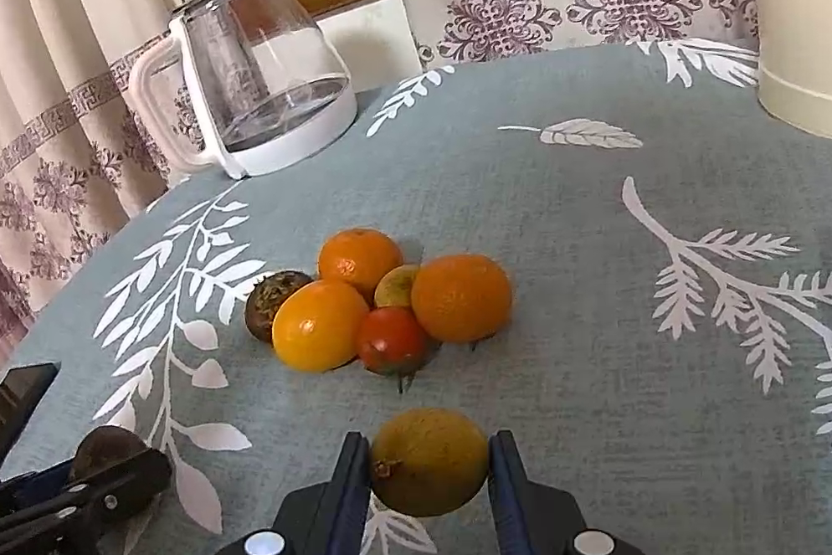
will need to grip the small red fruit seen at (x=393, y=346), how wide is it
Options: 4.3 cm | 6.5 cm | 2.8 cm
2.8 cm
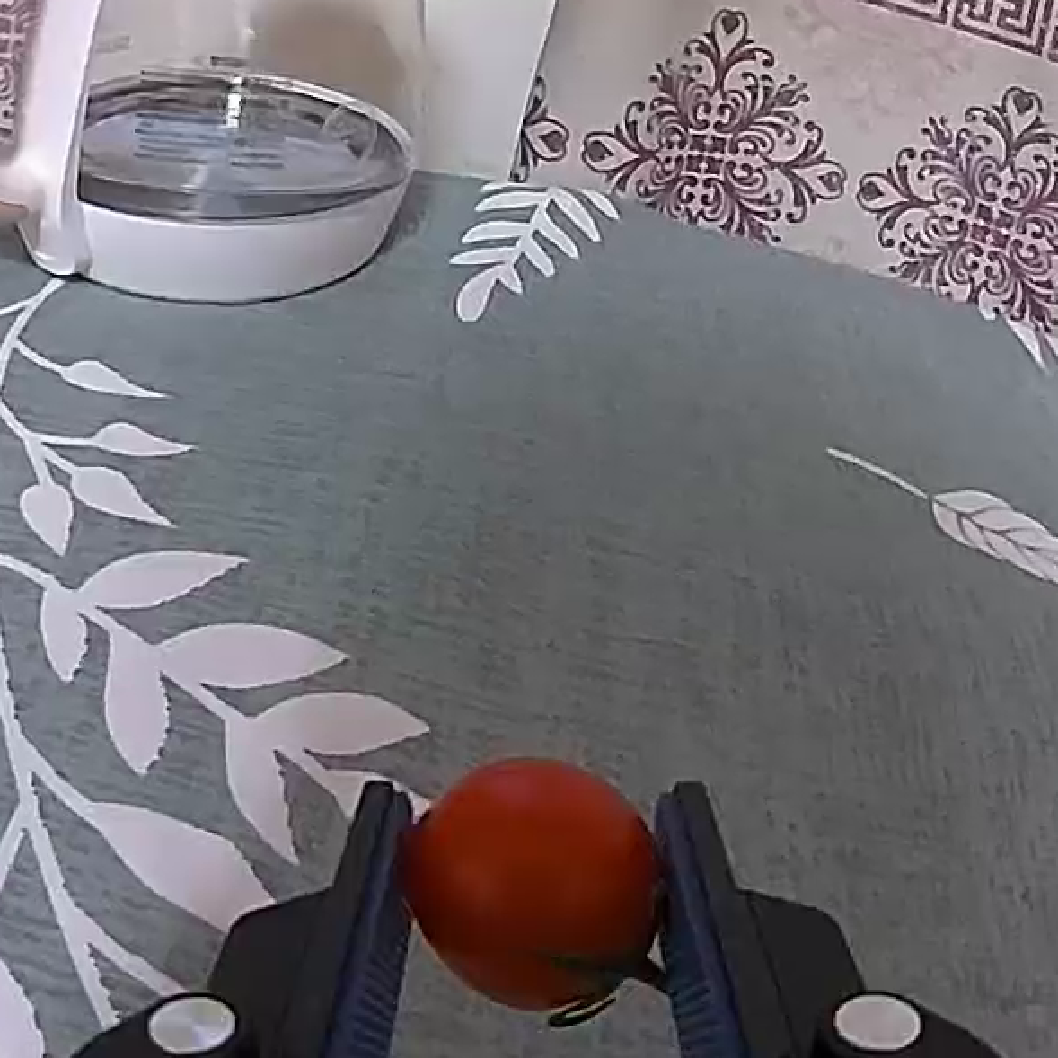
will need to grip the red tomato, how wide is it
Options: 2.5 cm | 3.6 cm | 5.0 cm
2.5 cm
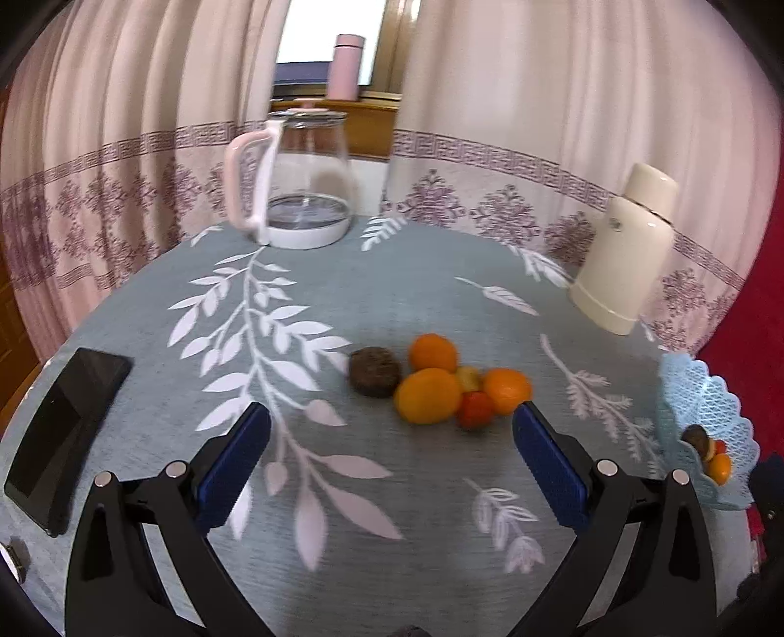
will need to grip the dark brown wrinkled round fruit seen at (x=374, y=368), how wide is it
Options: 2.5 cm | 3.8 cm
3.8 cm
